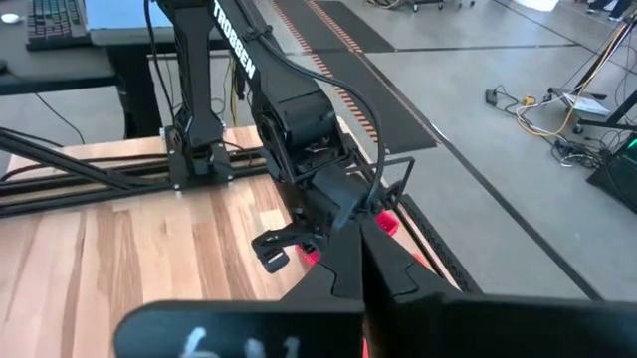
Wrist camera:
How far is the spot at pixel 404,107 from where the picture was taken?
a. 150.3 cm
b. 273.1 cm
b
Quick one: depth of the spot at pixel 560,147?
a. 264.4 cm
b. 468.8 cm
a
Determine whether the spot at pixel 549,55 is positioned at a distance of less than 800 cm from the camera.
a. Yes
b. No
a
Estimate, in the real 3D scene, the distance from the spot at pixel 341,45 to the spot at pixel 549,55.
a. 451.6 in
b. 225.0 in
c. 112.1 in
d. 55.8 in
c
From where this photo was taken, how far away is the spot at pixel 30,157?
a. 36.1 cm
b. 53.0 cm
b
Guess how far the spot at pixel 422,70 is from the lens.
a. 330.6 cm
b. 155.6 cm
a
